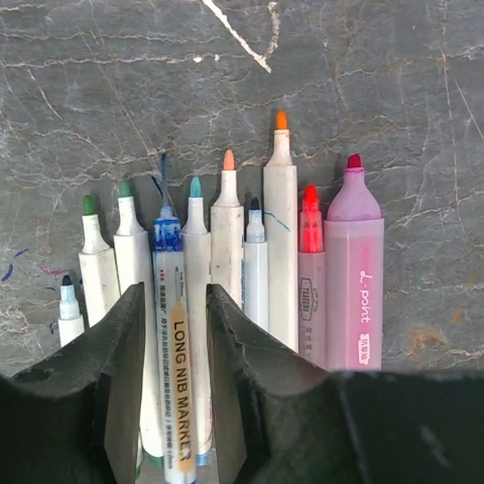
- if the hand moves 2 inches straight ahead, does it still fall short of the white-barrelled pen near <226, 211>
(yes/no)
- no
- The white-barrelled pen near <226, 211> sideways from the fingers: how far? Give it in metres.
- right: 0.018 metres
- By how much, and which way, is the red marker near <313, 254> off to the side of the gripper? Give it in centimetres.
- right: 5.2 centimetres
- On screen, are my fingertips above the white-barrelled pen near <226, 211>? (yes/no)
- no
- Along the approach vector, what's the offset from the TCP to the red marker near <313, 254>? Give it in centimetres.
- 2.1 centimetres
